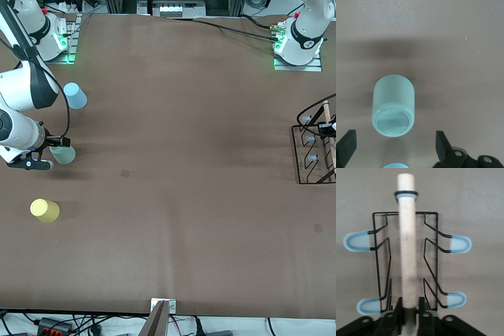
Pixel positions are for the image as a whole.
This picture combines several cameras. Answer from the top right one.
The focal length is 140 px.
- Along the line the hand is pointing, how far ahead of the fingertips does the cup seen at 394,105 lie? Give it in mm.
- 9 millimeters.
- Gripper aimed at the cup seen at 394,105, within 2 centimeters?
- No.
